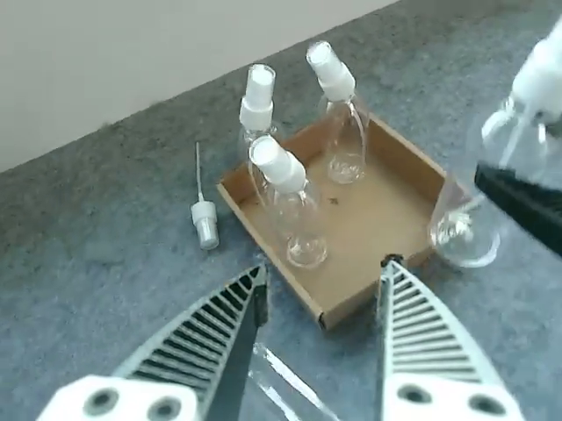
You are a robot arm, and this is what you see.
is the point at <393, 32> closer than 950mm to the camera yes
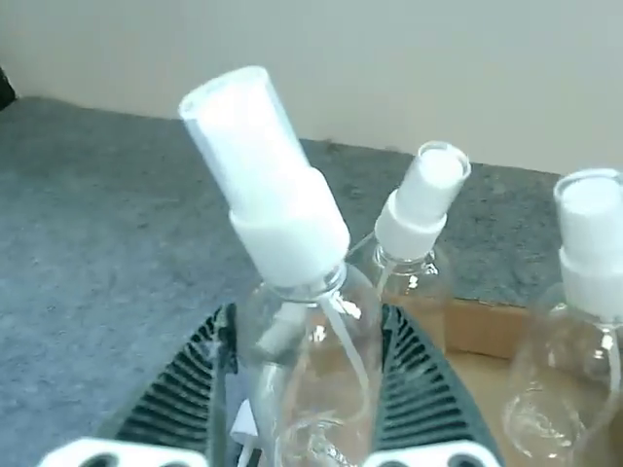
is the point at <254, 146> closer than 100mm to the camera yes
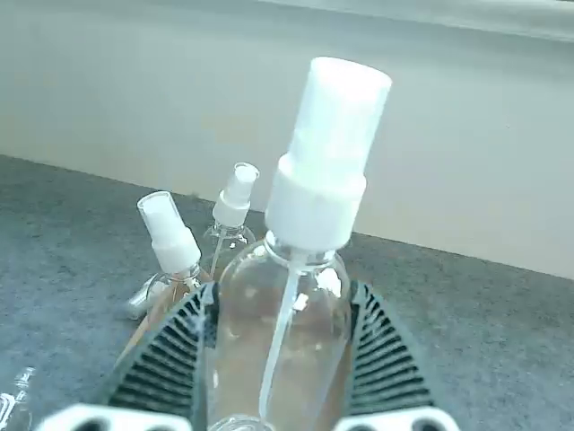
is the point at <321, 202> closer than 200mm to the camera yes
